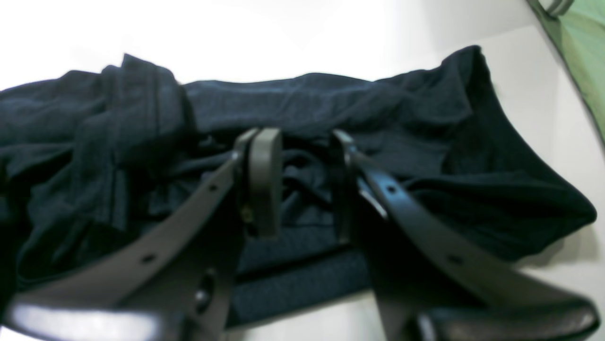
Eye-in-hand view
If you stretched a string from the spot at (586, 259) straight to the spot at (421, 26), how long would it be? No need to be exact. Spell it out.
twenty-seven centimetres
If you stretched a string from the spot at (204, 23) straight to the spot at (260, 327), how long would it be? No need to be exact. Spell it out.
twenty-nine centimetres
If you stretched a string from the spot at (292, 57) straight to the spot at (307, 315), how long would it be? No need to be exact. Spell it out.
twenty-three centimetres
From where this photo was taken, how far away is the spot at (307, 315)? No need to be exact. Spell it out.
nineteen centimetres
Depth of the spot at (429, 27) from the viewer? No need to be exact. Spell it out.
twenty-nine centimetres
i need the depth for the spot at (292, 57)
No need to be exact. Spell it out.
twenty-six centimetres
